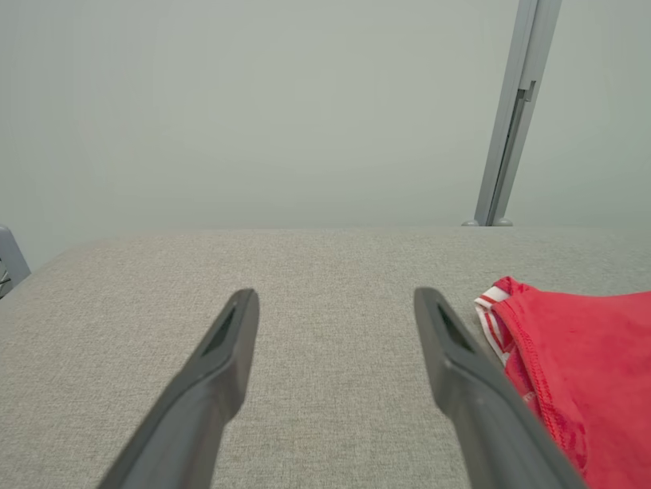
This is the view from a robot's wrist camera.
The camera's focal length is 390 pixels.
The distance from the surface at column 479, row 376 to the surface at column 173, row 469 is 5.6 centimeters.
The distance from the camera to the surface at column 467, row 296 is 34.5 centimeters.
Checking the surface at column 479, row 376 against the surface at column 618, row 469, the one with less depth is the surface at column 479, row 376.
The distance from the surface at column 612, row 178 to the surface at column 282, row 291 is 75.7 centimeters.
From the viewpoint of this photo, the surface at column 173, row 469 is 5.9 centimeters away.
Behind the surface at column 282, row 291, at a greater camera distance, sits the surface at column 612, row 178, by 39.5 centimeters.
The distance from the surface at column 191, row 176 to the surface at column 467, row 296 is 60.4 centimeters.
